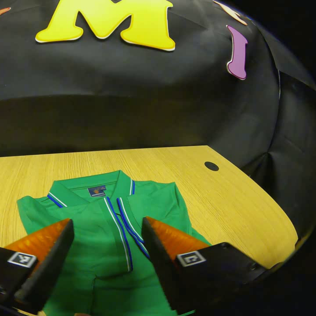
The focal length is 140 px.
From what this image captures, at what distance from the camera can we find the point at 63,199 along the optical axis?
7.13 inches

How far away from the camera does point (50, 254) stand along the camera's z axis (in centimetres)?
4.6

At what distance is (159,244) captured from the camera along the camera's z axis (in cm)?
8.6

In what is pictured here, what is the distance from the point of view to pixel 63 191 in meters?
0.19

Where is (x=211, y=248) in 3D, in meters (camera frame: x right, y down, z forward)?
(0.041, 0.063, 0.068)

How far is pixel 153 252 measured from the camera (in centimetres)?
8.9

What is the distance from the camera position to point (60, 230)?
81 millimetres

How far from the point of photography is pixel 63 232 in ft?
0.26

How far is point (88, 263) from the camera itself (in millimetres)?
107

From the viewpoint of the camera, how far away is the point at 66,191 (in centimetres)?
19.7
